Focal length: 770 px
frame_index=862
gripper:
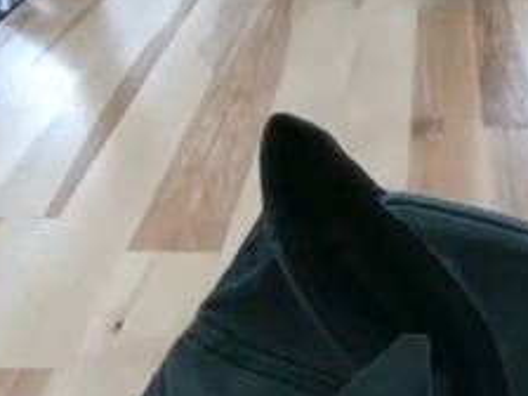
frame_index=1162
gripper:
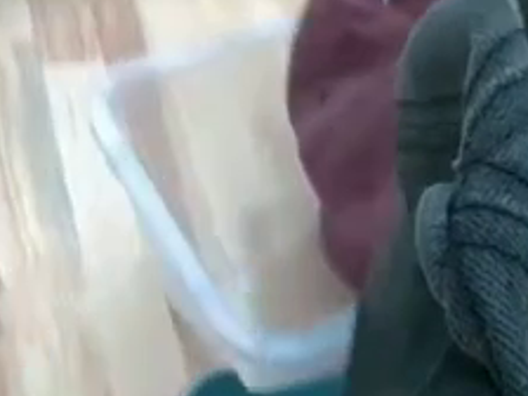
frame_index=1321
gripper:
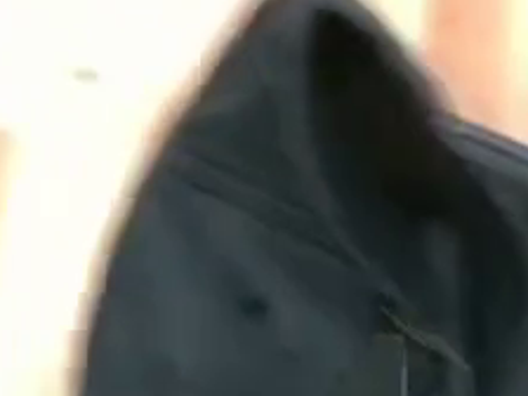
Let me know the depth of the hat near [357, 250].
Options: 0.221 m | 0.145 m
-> 0.221 m
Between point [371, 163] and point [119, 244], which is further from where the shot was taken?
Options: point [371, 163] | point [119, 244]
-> point [119, 244]
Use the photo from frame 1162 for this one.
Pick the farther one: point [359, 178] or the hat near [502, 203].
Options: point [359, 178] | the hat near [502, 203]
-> point [359, 178]
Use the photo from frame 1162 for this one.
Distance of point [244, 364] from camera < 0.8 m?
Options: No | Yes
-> Yes
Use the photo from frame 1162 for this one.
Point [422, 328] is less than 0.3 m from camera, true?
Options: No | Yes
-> Yes
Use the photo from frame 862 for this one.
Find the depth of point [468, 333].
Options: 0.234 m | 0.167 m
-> 0.234 m
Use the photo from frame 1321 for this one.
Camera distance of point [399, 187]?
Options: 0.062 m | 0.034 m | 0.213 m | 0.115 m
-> 0.213 m
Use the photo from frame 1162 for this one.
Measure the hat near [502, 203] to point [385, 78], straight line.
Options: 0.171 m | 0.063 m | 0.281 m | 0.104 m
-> 0.281 m
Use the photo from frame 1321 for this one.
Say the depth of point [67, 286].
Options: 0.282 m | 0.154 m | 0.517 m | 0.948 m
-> 0.282 m
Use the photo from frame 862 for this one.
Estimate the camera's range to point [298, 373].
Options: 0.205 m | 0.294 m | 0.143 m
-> 0.294 m
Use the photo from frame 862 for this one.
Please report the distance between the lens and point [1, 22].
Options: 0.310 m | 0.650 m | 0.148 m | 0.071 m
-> 0.650 m
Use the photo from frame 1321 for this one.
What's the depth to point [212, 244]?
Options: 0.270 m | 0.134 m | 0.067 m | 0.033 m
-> 0.270 m
